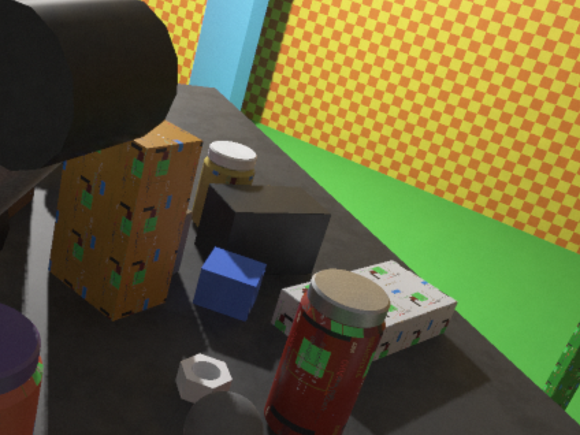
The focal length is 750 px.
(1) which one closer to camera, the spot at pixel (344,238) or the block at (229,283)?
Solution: the block at (229,283)
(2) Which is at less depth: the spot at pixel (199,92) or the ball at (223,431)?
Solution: the ball at (223,431)
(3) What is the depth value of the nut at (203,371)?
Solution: 0.609 meters
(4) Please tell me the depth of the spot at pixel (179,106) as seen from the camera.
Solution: 1.277 meters
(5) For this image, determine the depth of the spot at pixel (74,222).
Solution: 0.660 meters
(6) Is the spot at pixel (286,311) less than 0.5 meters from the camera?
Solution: no
